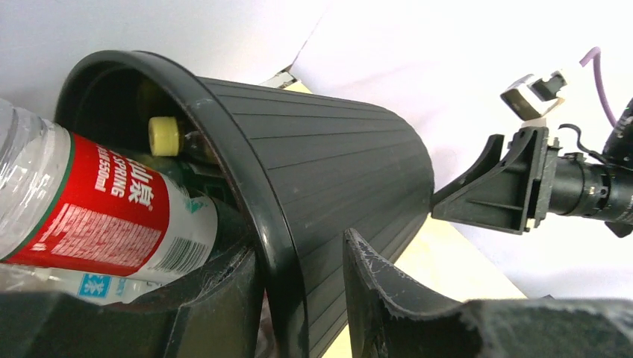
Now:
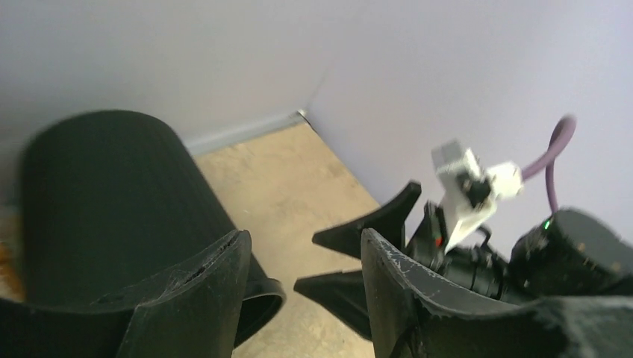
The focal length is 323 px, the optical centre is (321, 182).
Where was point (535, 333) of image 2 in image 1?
on the gripper
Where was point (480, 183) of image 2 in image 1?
moved
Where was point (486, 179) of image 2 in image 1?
moved
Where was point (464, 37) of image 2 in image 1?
out of view
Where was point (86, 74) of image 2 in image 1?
out of view
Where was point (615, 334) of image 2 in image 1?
on the gripper
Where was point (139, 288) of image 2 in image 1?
on the gripper
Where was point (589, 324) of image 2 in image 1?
on the gripper
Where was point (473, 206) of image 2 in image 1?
moved
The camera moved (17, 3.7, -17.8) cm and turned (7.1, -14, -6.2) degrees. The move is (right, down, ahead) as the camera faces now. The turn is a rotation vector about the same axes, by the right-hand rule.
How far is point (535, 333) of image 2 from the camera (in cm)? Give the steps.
Match in image 1: it moves with the camera, so can't triangulate
Estimated depth ~ 3.5 cm
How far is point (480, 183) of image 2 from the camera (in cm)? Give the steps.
Match in image 1: it moved, so can't triangulate
Estimated depth ~ 21.7 cm
